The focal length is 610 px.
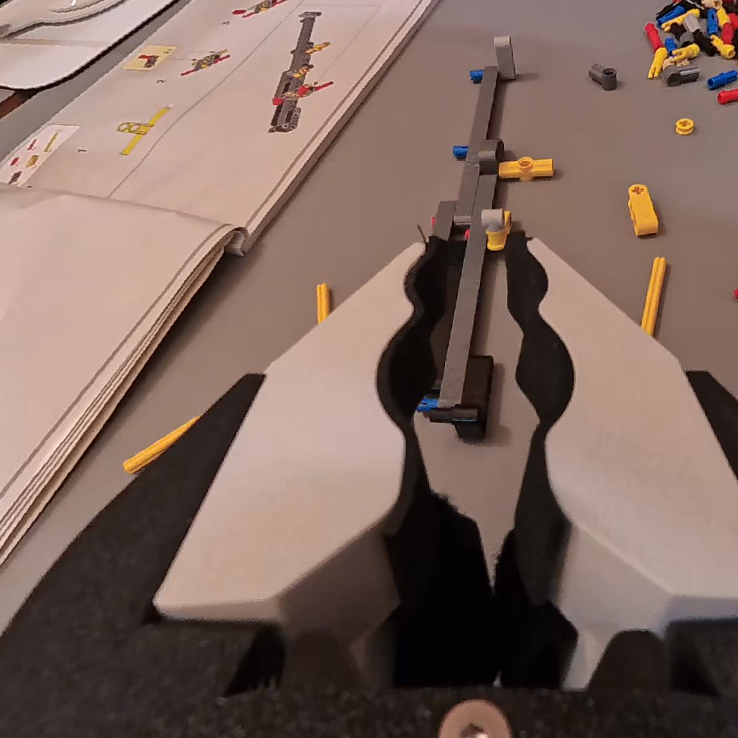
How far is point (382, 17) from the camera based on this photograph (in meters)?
0.370

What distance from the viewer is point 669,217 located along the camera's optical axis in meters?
0.222

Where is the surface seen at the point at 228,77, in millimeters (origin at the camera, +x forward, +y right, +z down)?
(377, -81, -180)

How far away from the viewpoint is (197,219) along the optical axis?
0.287 m

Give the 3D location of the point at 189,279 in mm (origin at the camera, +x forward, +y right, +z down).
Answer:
(265, -69, -40)

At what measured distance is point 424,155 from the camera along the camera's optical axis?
289 millimetres

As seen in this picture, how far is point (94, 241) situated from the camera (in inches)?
11.75

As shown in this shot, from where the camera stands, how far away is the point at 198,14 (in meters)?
0.439

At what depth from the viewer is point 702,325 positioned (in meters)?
0.192

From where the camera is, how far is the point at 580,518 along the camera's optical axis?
0.233 ft

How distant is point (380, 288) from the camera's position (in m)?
0.117
